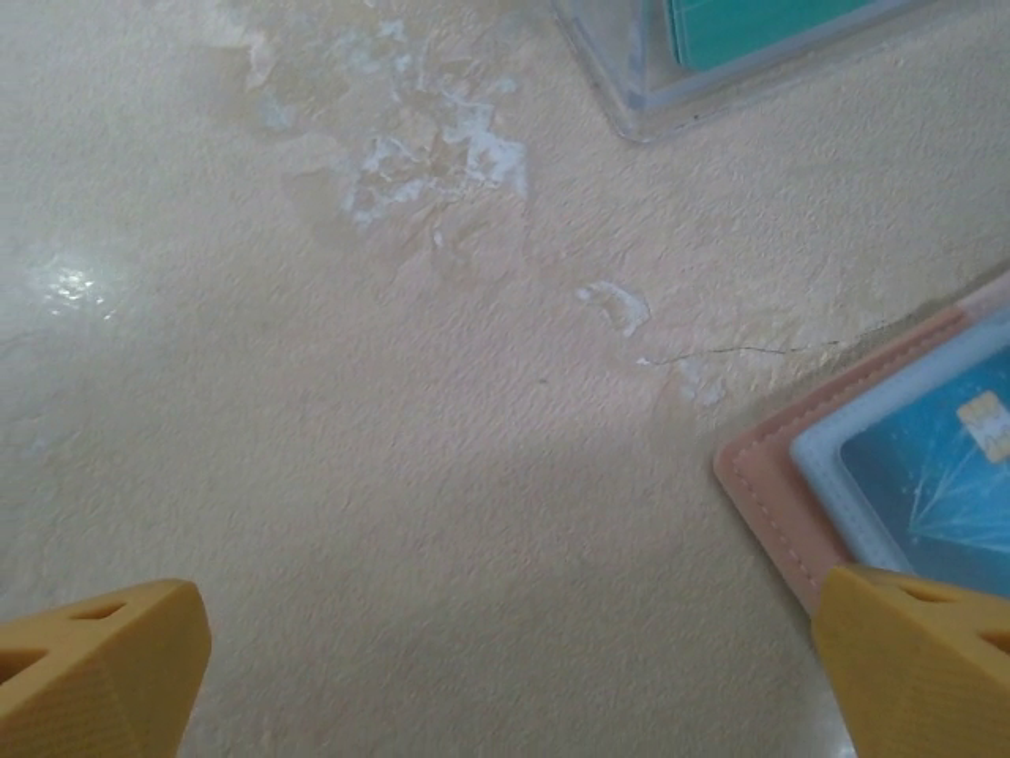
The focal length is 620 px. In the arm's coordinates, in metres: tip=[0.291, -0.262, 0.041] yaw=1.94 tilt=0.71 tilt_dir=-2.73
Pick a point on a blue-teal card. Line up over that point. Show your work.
Blue-teal card: at (931, 466)
Where the gripper would land: (507, 586)
Offset right in the image ~ 0.075 m
Offset up in the image ~ 0.021 m
Image right, in the arm's axes = (cos(yaw), sin(yaw)) = (cos(1.94), sin(1.94)) = (-0.361, 0.933)
Image up, in the arm's axes = (-sin(yaw), cos(yaw)) = (-0.933, -0.361)
Move = offset right * image right + offset up * image up = 0.075 * (-0.361, 0.933) + 0.021 * (-0.933, -0.361) = (-0.047, 0.062) m
Target = tip + move = (0.291, -0.262) + (-0.047, 0.062) = (0.244, -0.200) m
Length of the move = sqrt((-0.047)**2 + 0.062**2) = 0.078 m
Lined up before moving (within 0.02 m)? 0.078 >= 0.02, so no
